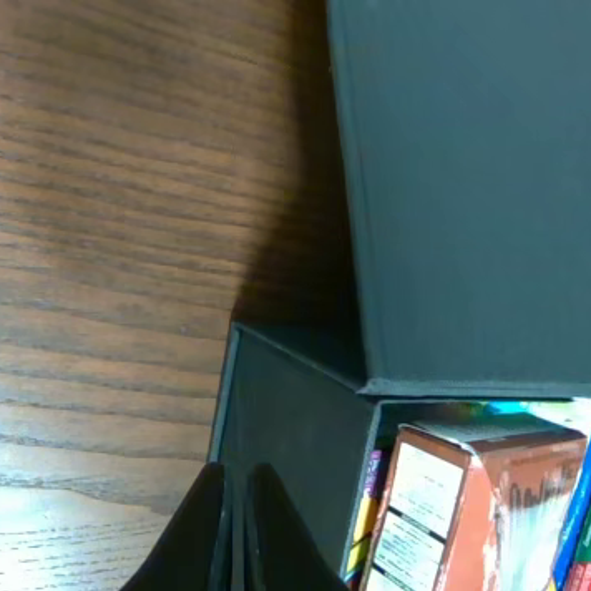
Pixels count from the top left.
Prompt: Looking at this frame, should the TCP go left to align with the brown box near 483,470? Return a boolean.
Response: false

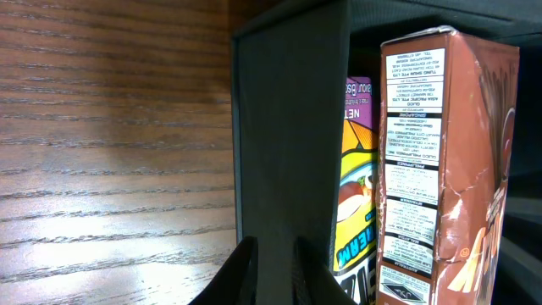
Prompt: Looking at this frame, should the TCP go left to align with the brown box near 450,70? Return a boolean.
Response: false

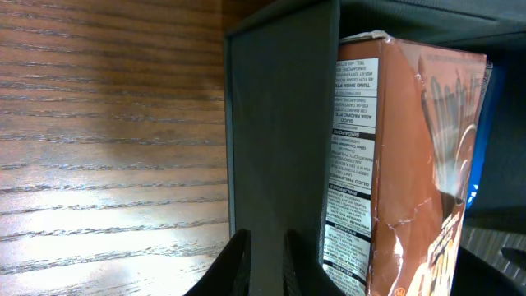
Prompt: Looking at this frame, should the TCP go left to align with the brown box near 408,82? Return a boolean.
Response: false

